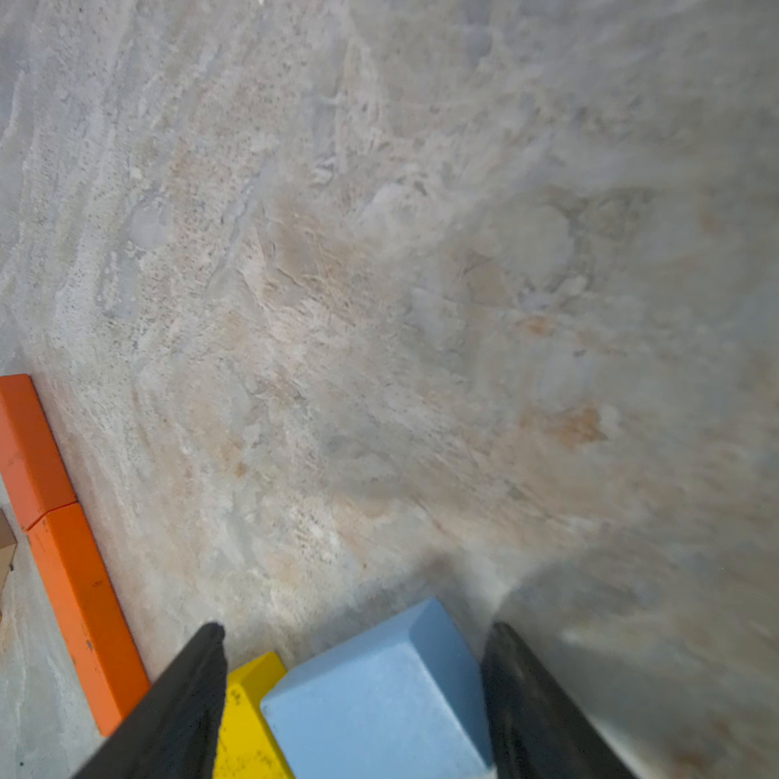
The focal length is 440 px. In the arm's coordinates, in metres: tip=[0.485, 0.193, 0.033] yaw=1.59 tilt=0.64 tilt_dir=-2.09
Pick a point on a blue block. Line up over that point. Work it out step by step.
Blue block: pixel (371, 705)
Where the gripper would land: (364, 645)
Gap right in the image ≈ 0.002 m
Gap up in the image ≈ -0.012 m
Image right, in the arm's axes = (cos(yaw), sin(yaw)) = (cos(1.59), sin(1.59)) = (-0.019, 1.000)
Image up, in the arm's axes = (-sin(yaw), cos(yaw)) = (-1.000, -0.019)
Move = gap right × image right + gap up × image up = 0.002 × (-0.019, 1.000) + (-0.012) × (-1.000, -0.019) = (0.012, 0.002) m
Goal = tip + move = (0.485, 0.193) + (0.012, 0.002) = (0.497, 0.195) m
Distance to move = √(0.012² + 0.002²) = 0.012 m
Lined up before moving (within 0.02 m)? 0.012 < 0.02, so yes
